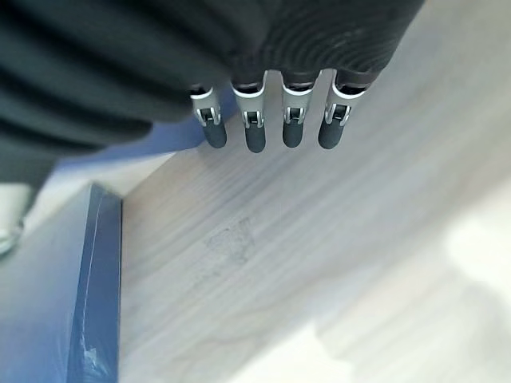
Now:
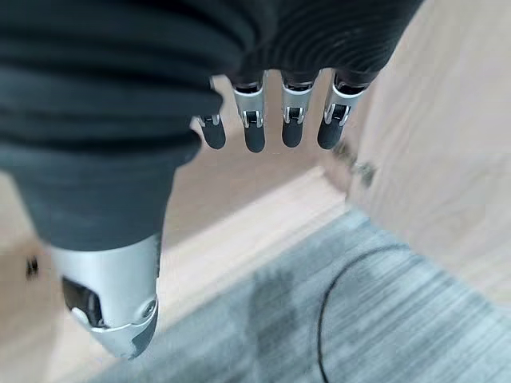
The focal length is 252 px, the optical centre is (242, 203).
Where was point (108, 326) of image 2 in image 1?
out of view
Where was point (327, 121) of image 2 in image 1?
on the gripper
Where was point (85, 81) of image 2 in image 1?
on the gripper
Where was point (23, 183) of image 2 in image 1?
on the gripper
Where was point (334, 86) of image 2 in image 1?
on the gripper
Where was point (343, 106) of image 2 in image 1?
on the gripper
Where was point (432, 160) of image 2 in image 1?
out of view
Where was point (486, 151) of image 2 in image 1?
out of view
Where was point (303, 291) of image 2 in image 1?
out of view
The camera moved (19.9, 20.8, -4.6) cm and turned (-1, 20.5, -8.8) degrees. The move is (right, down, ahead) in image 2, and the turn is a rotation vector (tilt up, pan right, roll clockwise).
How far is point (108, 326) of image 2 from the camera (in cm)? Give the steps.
Match in image 1: out of view, so can't triangulate
Depth by eye ≈ 7.8 cm
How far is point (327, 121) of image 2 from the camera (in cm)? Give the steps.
Match in image 1: it moves with the camera, so can't triangulate
Depth by eye ≈ 16.4 cm
